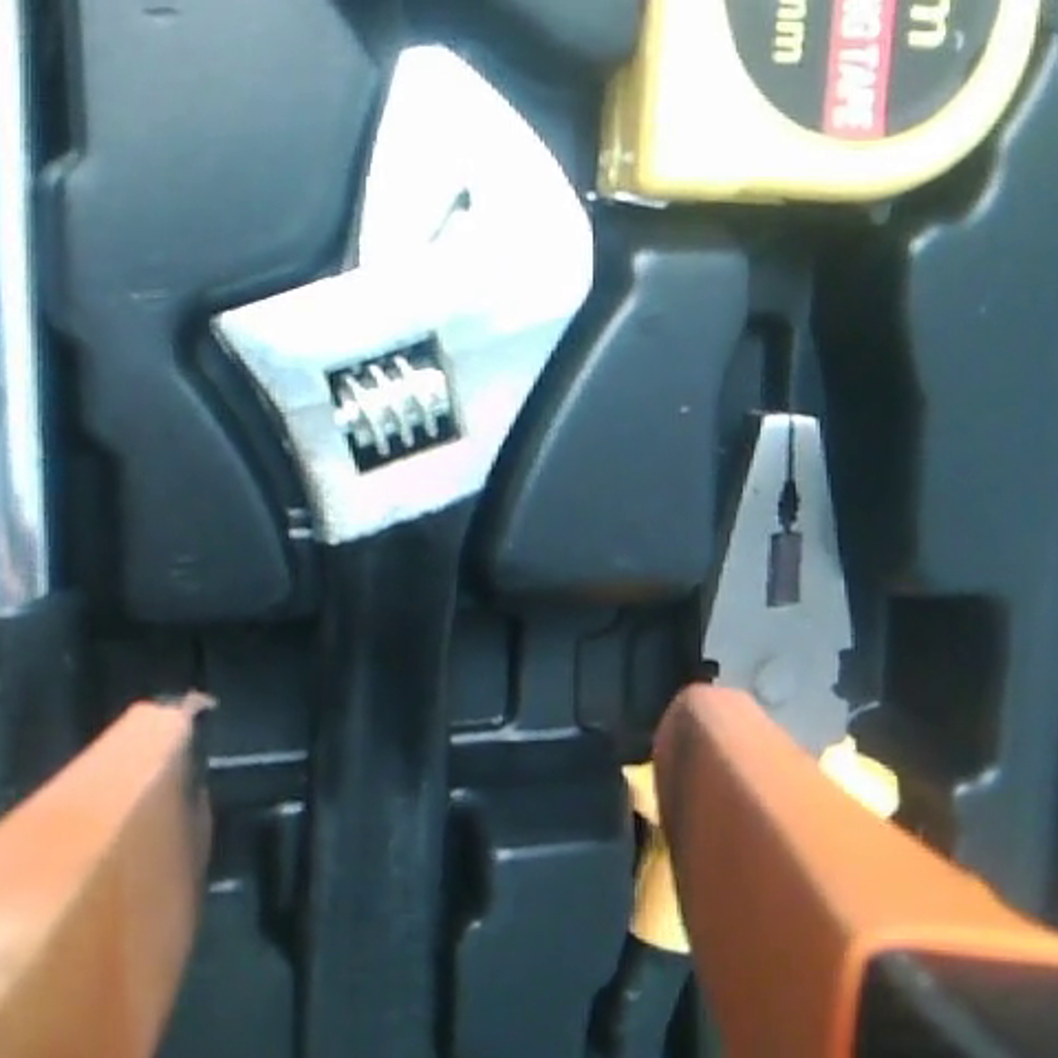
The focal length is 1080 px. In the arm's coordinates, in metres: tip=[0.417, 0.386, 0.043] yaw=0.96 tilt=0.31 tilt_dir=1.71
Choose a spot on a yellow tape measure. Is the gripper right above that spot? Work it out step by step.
Yellow tape measure: pixel (748, 100)
Where the gripper would land: (397, 685)
Error right in the picture ≈ 0.045 m
Error up in the picture ≈ 0.078 m
Picture right, in the arm's axes = (cos(yaw), sin(yaw)) = (cos(0.96), sin(0.96)) = (0.574, 0.819)
Picture up, in the arm's axes = (-sin(yaw), cos(yaw)) = (-0.819, 0.574)
Move = error right · picture right + error up · picture up = 0.045 · (0.574, 0.819) + 0.078 · (-0.819, 0.574) = (-0.038, 0.082) m
Goal = tip + move = (0.417, 0.386) + (-0.038, 0.082) = (0.379, 0.468) m
Distance to move = √((-0.038)² + 0.082²) = 0.090 m
Lined up (within 0.02 m)? 0.090 ≥ 0.02, so no
